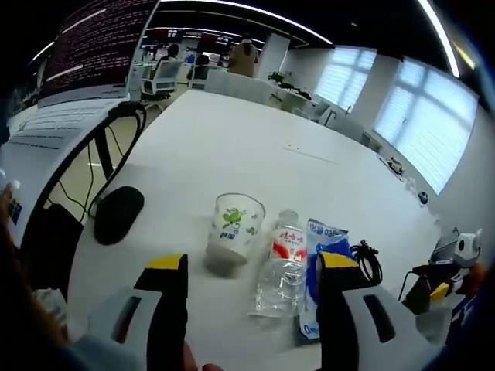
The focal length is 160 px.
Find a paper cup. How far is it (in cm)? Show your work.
Position in the image: (235, 229)
Opposite edges: (213, 221), (258, 235)
Size in pixels = √((258 - 213)² + (235 - 221)²) = 47 px
Real size ≈ 5.8 cm
Distance = focal length × real size / size in pixels = 160 × 5.8 / 47 = 19.7 cm
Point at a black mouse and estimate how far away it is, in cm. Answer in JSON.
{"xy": [118, 214], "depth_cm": 16.7}
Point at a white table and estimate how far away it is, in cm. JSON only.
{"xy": [232, 139], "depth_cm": 46.8}
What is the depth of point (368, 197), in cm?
48.6
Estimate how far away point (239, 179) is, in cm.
33.9
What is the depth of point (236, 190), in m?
0.311
